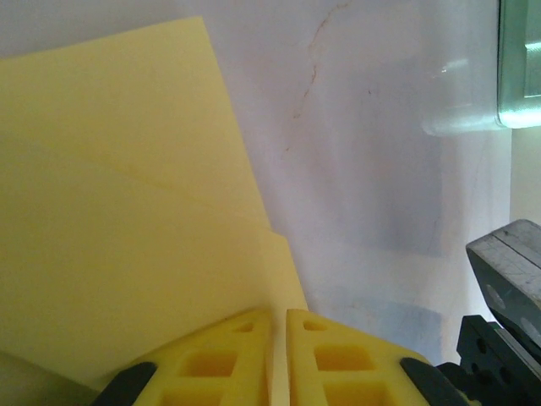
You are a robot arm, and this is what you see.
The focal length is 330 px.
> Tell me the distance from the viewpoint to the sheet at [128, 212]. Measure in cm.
Approximately 6.9 centimetres.
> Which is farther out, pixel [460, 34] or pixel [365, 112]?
Pixel [460, 34].
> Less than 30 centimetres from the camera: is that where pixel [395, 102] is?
Yep.
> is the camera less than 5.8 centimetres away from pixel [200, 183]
Nope.
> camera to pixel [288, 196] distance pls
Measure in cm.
Approximately 11.1 centimetres.
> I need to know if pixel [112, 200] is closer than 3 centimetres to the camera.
Nope.
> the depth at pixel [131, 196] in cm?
Approximately 7.0 centimetres.
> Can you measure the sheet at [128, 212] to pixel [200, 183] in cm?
Approximately 2.0 centimetres.
